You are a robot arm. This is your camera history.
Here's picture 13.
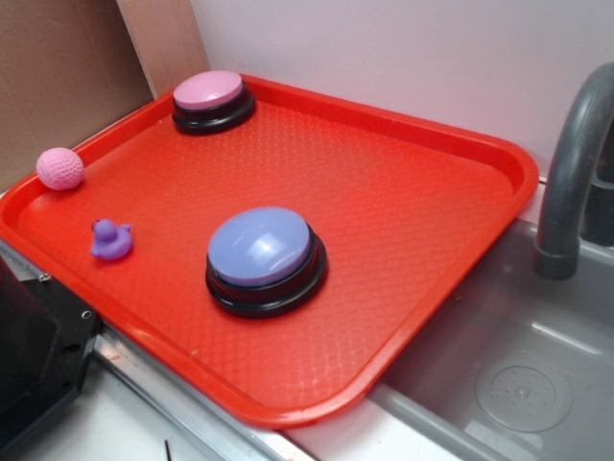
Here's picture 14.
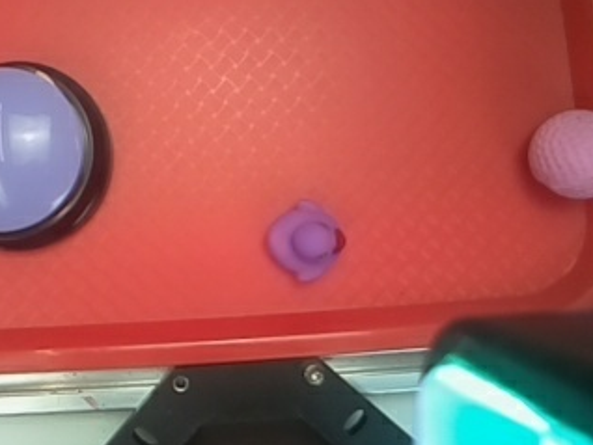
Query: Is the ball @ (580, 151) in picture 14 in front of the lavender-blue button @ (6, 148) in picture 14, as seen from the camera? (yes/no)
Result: No
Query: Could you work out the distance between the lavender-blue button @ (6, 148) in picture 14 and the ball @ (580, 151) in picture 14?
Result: Roughly 24.1 centimeters
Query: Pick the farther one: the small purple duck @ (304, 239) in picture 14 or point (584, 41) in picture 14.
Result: Point (584, 41) in picture 14
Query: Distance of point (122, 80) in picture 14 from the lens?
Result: Roughly 28.0 centimeters
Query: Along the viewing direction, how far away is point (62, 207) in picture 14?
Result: Roughly 24.8 centimeters
